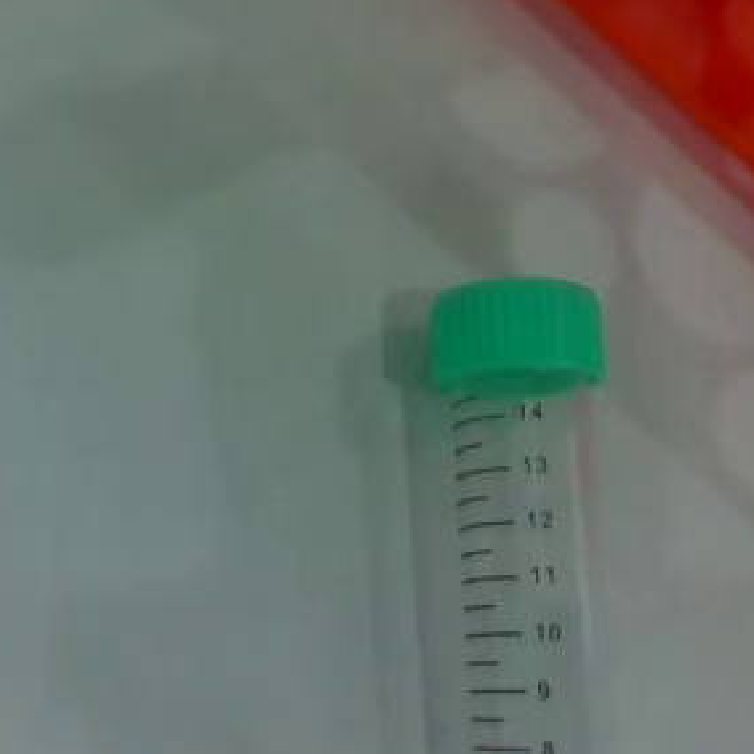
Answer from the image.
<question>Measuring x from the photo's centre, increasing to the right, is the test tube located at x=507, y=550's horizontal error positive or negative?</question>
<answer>Positive.</answer>
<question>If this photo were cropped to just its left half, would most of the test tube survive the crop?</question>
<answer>No.</answer>
